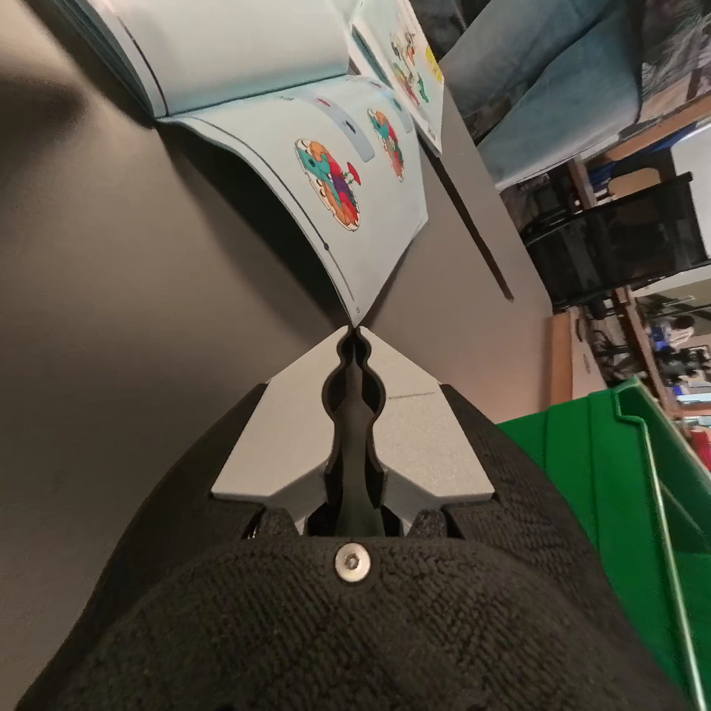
the spot at pixel 439,196 distance from lens:
11.4 inches
distance camera to the spot at pixel 658,463:
8.1 inches
farther from camera (the spot at pixel 497,58 vs the spot at pixel 535,296):
The spot at pixel 497,58
